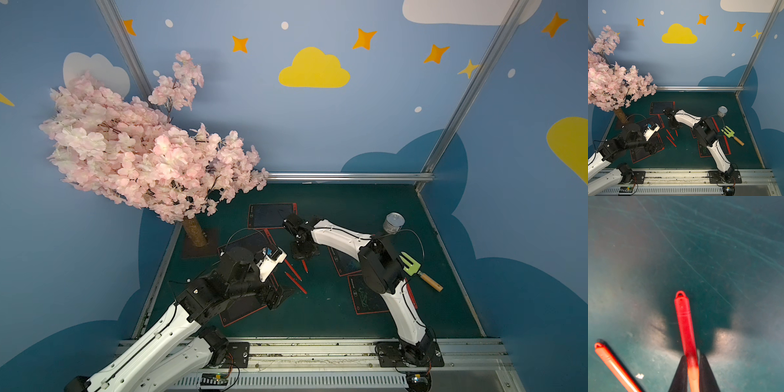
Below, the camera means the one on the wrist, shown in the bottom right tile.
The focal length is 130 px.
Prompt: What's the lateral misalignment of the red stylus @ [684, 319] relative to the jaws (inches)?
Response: 0.2 in to the left, roughly.

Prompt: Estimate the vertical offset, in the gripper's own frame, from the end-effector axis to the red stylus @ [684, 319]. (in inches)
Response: Around 1.4 in up, I think.

